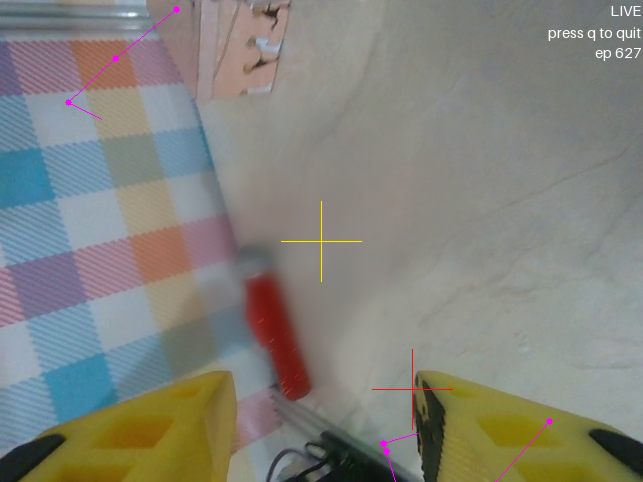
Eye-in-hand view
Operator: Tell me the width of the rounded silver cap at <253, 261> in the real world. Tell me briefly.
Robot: About 4.9 cm, judging by the image.
